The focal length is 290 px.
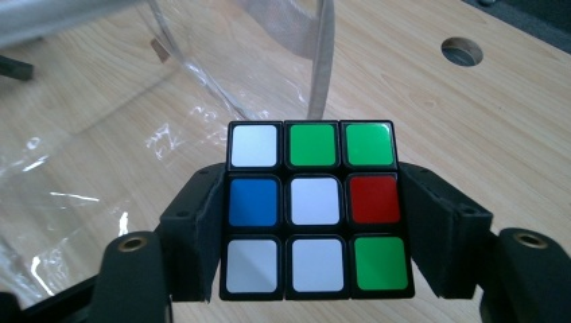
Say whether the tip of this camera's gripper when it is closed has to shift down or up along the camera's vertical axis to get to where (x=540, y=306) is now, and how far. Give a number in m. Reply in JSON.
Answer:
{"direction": "down", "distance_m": 0.016}

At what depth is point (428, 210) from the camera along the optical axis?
74 mm

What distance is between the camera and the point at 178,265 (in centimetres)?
6.6

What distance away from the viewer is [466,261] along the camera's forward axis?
0.067 m

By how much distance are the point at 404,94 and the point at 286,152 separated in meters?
0.278

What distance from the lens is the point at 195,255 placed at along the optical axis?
65 millimetres

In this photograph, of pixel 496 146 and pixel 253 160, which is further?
pixel 496 146

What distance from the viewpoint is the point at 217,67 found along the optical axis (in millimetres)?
344

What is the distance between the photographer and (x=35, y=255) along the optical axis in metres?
0.251

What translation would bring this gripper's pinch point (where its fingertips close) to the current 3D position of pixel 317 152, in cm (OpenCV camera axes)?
(0.1, -0.9, -2.1)

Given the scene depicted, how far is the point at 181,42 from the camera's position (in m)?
0.363

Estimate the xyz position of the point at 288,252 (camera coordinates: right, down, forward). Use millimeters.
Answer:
(1, 25, 81)

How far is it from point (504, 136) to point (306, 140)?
30.6cm

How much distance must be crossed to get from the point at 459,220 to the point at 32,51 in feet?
1.564

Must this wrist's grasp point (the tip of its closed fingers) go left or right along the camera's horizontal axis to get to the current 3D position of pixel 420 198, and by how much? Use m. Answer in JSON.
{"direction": "right", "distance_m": 0.027}

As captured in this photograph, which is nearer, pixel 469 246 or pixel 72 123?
pixel 469 246

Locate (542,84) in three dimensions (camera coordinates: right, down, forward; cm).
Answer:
(29.6, -8.9, 33.4)

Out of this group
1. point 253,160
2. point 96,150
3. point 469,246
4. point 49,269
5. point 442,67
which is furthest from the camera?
point 442,67

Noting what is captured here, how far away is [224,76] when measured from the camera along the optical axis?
339mm

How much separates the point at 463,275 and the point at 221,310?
0.211 m

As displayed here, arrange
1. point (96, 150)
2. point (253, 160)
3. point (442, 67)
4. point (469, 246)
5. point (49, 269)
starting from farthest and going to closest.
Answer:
point (442, 67), point (96, 150), point (49, 269), point (253, 160), point (469, 246)

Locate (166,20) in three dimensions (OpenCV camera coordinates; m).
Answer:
(-0.154, -0.183, 0.379)

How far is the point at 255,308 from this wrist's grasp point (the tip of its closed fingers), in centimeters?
16.9

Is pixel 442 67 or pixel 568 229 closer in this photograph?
pixel 568 229

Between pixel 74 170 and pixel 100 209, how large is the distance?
54mm

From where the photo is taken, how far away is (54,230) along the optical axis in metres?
0.261

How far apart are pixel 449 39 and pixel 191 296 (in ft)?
1.379
